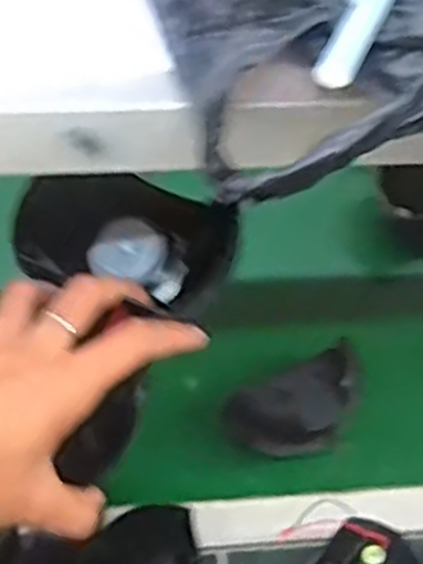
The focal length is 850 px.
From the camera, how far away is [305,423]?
28.74 inches

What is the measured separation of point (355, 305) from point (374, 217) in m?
0.10

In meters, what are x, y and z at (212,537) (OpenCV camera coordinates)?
(0.001, 0.213, 0.710)

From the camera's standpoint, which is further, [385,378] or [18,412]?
[385,378]

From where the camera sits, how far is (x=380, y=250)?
0.91 metres

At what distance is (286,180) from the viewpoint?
0.30 meters

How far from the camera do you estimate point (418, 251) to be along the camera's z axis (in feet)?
2.99

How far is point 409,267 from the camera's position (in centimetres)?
91.2

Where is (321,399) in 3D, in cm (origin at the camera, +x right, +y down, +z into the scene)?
(9.4, 10.1, 73.0)

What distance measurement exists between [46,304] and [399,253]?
55.7 cm

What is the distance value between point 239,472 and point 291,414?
7.37 inches

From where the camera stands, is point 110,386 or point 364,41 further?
point 110,386

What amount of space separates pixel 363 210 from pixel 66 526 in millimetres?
581

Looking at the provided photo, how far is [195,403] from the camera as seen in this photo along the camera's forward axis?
0.91m

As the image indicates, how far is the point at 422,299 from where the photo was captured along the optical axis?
0.90 m

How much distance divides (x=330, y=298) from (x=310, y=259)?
0.155 ft

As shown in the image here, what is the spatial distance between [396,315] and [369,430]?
0.12m

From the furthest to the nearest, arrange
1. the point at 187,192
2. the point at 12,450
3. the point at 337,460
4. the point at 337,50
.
the point at 337,460 → the point at 187,192 → the point at 12,450 → the point at 337,50

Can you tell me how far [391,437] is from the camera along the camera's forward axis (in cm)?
89.7

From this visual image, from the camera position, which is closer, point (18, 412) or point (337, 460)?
point (18, 412)

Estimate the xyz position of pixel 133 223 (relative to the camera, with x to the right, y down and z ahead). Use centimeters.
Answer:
(-4.4, -3.3, 48.2)

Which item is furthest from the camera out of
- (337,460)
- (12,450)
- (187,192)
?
(337,460)

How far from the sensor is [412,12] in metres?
0.31
